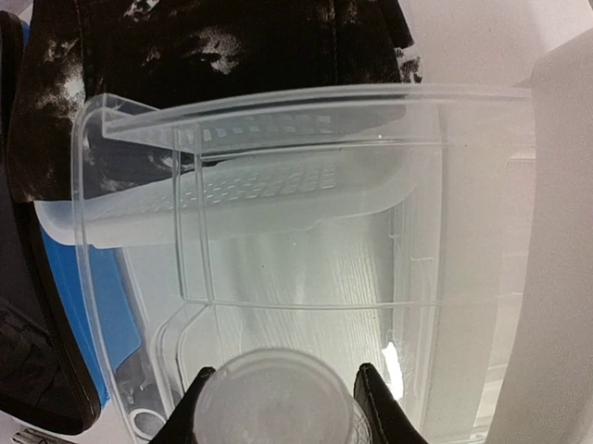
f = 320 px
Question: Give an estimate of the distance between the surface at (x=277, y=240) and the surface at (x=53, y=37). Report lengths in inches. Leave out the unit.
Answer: 9.1

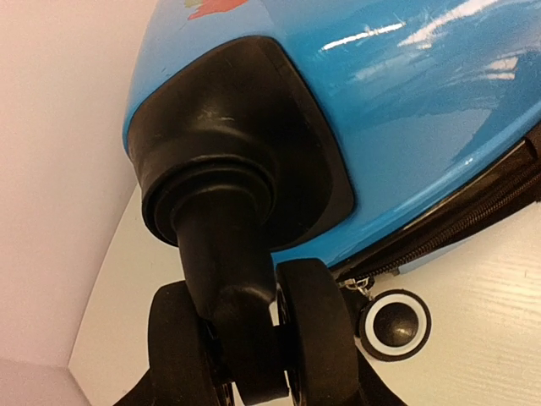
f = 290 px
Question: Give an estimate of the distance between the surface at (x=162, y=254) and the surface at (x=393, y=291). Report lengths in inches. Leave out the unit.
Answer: 12.5

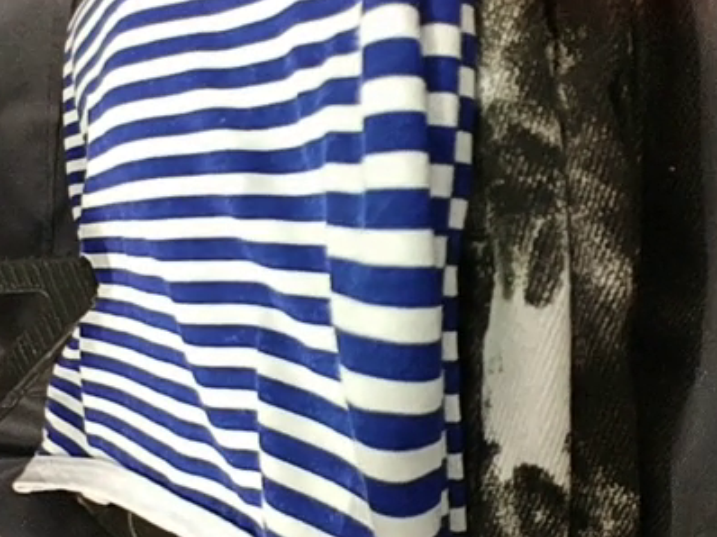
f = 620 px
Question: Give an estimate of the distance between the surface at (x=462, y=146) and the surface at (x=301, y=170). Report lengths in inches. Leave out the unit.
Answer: 1.4

